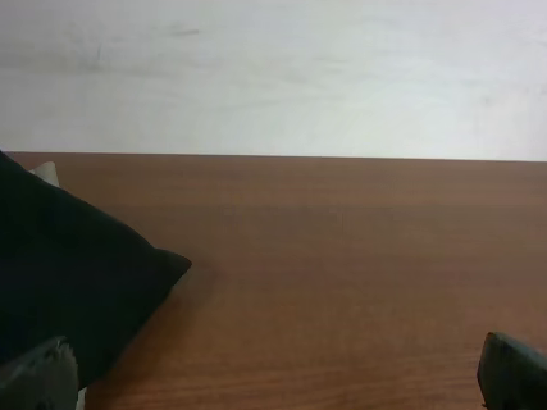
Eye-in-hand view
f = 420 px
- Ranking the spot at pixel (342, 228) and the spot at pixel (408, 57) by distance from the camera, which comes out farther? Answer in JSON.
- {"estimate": "spot at pixel (408, 57)"}
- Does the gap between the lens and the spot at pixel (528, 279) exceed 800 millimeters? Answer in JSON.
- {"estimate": false}
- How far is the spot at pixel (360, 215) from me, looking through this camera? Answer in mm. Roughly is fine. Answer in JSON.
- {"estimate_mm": 496}
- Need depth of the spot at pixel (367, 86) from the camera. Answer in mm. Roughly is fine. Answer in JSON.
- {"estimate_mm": 604}
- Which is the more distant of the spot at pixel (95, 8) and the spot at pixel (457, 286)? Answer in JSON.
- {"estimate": "spot at pixel (95, 8)"}
